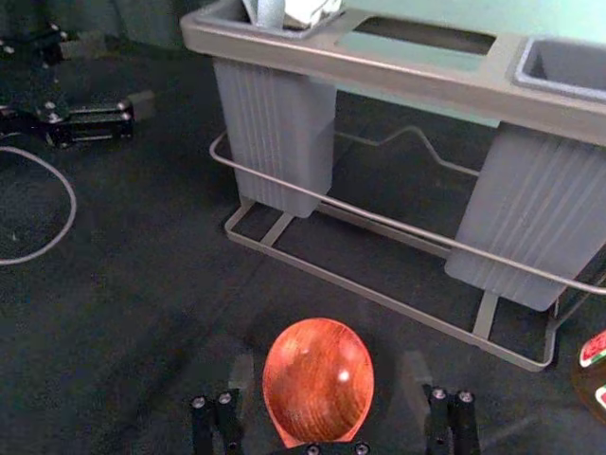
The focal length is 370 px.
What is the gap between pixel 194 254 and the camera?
0.973ft

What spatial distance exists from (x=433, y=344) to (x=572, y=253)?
0.336 feet

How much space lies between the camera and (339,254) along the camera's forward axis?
0.959 feet

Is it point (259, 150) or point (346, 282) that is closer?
point (259, 150)

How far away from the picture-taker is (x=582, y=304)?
25.2 centimetres

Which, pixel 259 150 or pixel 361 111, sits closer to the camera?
pixel 259 150

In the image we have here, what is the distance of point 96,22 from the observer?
66.0cm

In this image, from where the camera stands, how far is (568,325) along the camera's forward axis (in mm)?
243

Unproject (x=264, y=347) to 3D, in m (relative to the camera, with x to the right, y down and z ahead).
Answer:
(-0.025, 0.078, 0.245)

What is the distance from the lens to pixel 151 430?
21.5 centimetres

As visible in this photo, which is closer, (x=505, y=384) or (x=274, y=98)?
(x=274, y=98)

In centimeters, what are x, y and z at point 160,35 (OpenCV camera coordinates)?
(-28.8, -39.0, 74.9)

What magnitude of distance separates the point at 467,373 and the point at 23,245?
35.2 cm

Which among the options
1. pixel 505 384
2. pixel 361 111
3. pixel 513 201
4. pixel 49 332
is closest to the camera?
pixel 513 201

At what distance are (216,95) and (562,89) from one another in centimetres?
40.8

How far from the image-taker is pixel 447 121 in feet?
1.352

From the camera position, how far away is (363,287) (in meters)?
0.259

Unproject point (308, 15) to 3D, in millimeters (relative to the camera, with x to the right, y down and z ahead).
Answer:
(3, -94, 164)

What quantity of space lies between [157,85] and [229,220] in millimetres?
280

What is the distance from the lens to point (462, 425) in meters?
0.119

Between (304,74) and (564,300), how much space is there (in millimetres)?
234

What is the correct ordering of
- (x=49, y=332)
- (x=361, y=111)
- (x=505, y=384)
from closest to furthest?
1. (x=505, y=384)
2. (x=49, y=332)
3. (x=361, y=111)

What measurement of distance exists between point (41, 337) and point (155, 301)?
0.079 metres
